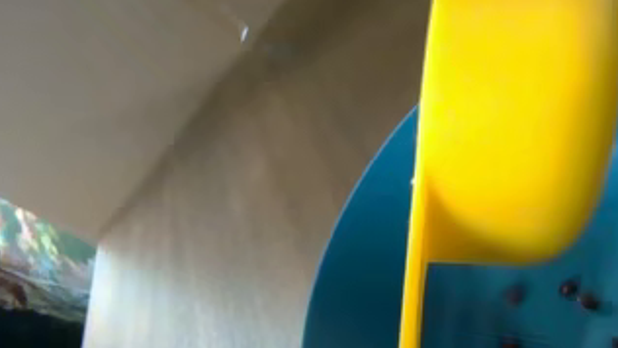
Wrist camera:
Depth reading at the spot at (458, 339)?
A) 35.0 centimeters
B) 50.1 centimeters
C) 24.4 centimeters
C) 24.4 centimeters
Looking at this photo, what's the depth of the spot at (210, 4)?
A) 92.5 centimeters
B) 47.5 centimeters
A) 92.5 centimeters
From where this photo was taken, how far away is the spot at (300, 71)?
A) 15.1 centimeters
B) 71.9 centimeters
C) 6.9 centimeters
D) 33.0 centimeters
B) 71.9 centimeters
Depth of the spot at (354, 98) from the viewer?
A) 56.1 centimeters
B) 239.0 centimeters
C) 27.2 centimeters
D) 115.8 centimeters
A) 56.1 centimeters
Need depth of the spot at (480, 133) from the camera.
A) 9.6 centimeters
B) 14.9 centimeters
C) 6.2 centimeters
A) 9.6 centimeters
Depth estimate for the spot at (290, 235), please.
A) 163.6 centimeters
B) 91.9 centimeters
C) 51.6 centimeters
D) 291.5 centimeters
C) 51.6 centimeters
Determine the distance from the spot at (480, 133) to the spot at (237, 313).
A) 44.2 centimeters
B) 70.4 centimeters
A) 44.2 centimeters
